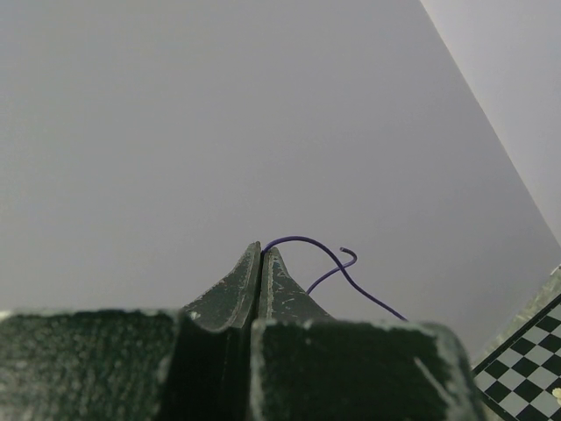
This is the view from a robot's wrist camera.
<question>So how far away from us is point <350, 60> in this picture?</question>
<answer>Looks like 0.634 m.</answer>
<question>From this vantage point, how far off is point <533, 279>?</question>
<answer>It's roughly 0.799 m from the lens.</answer>
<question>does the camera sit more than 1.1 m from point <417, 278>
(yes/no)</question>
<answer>No.</answer>
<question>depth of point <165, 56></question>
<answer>It's roughly 0.530 m from the lens.</answer>
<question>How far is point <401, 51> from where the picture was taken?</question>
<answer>Maybe 0.668 m.</answer>
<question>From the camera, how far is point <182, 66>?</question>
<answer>Somewhere near 0.539 m.</answer>
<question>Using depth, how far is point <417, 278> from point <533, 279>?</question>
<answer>Around 0.326 m, point to point.</answer>
